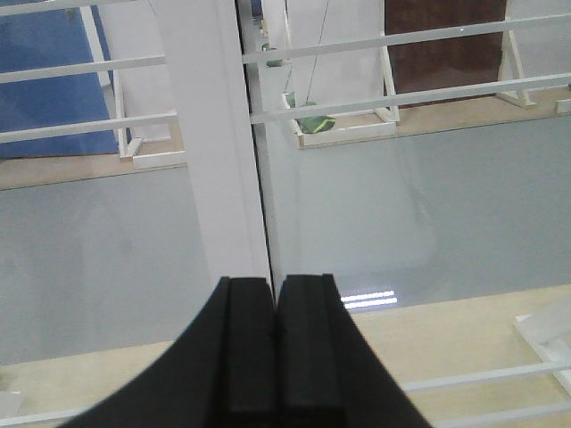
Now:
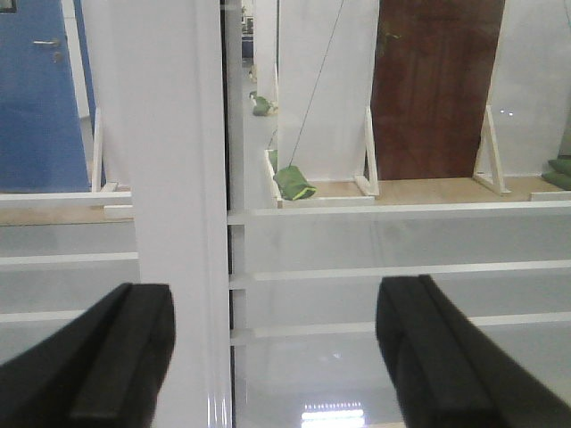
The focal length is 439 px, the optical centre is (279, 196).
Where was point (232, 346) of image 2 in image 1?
[254, 127]
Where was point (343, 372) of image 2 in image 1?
[356, 149]
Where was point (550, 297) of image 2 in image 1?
[544, 54]
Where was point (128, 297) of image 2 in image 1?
on the gripper
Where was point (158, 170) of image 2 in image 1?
out of view
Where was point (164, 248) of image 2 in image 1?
[183, 24]
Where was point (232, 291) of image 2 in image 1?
[248, 70]
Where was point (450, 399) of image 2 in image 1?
on the gripper
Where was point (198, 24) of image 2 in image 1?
out of view
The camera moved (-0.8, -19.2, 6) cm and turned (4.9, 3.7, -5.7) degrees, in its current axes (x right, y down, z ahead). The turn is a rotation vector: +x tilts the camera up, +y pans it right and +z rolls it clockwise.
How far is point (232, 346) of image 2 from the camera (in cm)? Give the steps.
Match in image 1: (254, 127)
Lens distortion: small
Corrected for the turn = (254, 127) rotated by (-4.9, -3.7, 5.7) degrees = (231, 161)
Parallax in y = 161 - 346 = -185 px
Pixels from centre = 161 - 196 = -35 px
Depth = (focal length * move down - pixels from centre * move ahead) / parallax = (439 * (-19.2) - (-35) * 6) / (-185) = (-8428.8 - (-210)) / (-185) = -8218.8 / (-185) = 44.4 cm
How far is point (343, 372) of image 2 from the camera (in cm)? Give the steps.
Match in image 1: (356, 149)
Lens distortion: small
Corrected for the turn = (356, 149) rotated by (-4.9, -3.7, 5.7) degrees = (329, 193)
Parallax in y = 193 - 372 = -179 px
Pixels from centre = 193 - 196 = -3 px
Depth = (focal length * move down - pixels from centre * move ahead) / parallax = (439 * (-19.2) - (-3) * 6) / (-179) = (-8428.8 - (-18)) / (-179) = -8410.8 / (-179) = 47.0 cm
